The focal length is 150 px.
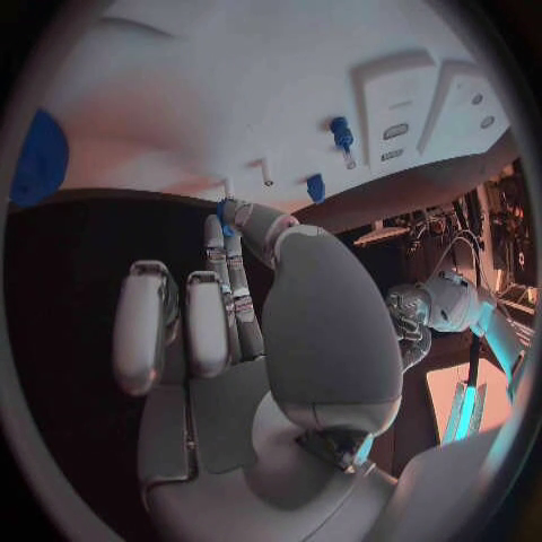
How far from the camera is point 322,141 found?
0.103m

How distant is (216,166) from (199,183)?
2.5 cm

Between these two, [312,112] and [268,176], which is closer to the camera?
[312,112]

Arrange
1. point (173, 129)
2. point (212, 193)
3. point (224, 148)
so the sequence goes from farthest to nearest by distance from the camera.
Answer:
point (212, 193)
point (224, 148)
point (173, 129)

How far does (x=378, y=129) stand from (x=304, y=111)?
0.061 m

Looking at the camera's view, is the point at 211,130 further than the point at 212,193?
No

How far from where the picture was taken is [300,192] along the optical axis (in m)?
0.192

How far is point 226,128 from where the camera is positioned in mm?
78

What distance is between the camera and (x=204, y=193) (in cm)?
14.2

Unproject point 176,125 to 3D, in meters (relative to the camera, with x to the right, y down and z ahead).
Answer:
(-0.052, -0.067, 0.064)

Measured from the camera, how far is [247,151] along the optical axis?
104 mm

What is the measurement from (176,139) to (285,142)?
0.078m

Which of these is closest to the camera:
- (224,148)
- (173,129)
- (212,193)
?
(173,129)

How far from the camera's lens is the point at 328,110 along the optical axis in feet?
0.241

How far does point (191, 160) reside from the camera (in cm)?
9.5

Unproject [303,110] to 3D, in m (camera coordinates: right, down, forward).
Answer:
(0.023, -0.081, 0.074)

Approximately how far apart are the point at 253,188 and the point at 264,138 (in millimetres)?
66

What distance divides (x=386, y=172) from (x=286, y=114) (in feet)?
0.531

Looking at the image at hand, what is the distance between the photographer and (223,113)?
6.7 cm

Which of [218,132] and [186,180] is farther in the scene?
[186,180]

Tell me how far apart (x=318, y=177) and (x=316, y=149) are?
43 millimetres

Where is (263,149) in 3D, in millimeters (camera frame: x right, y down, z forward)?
(-3, -76, 105)

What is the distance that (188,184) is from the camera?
0.390 ft
